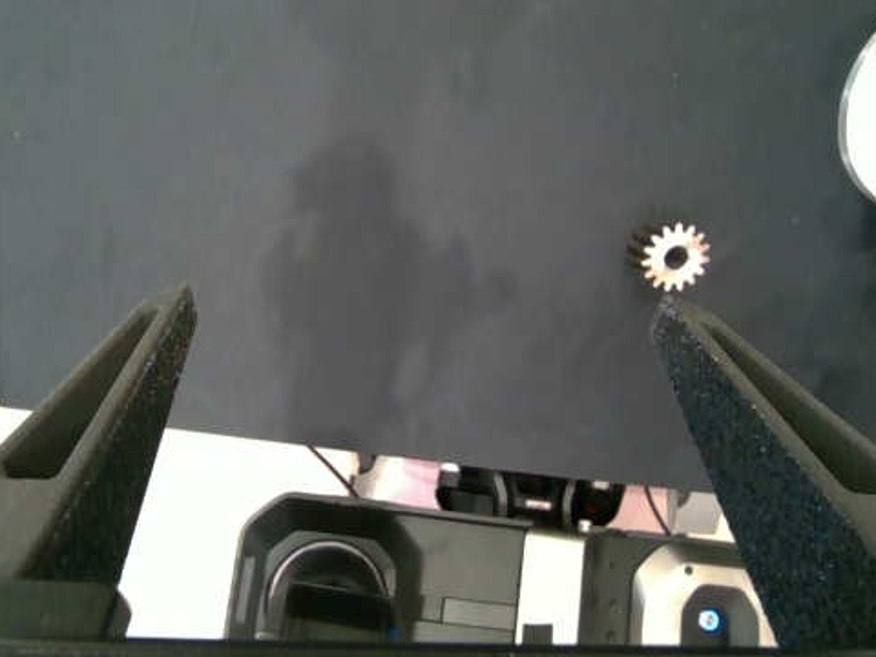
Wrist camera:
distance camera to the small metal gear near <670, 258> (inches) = 15
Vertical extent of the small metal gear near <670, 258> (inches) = 1
